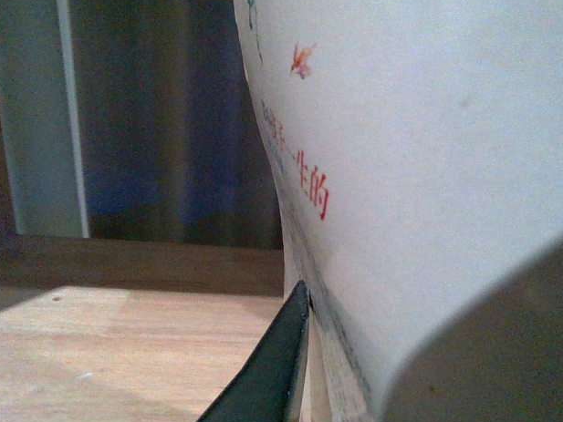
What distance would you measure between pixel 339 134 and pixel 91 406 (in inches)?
11.33

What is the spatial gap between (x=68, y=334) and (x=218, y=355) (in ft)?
0.458

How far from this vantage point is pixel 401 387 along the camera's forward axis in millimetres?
64

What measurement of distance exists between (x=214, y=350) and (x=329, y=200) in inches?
11.57

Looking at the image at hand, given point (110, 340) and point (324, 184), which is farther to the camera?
point (110, 340)

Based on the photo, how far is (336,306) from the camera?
0.079m

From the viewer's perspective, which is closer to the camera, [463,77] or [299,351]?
[463,77]

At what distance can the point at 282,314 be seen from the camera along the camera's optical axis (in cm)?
8.0

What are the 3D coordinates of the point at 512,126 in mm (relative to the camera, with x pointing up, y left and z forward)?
(12, -33, 52)

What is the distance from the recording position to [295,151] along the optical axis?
8.1 centimetres

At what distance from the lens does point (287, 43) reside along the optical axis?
3.00 inches

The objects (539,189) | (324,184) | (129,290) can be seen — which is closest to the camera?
(539,189)

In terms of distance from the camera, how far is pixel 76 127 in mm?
524

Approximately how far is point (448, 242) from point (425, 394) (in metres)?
0.026

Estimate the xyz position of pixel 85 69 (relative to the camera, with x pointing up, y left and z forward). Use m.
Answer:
(0.194, 0.269, 0.499)

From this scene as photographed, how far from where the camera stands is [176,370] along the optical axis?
0.300m

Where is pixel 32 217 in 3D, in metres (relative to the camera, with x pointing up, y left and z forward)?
(-0.010, 0.382, 0.558)

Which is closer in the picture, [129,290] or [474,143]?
[474,143]

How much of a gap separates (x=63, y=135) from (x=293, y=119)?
557 mm

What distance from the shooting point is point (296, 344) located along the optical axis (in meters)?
0.074

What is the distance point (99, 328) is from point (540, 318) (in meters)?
0.369

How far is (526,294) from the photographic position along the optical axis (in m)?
0.054

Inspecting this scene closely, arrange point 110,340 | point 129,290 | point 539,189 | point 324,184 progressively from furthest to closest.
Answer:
point 129,290 > point 110,340 > point 324,184 > point 539,189
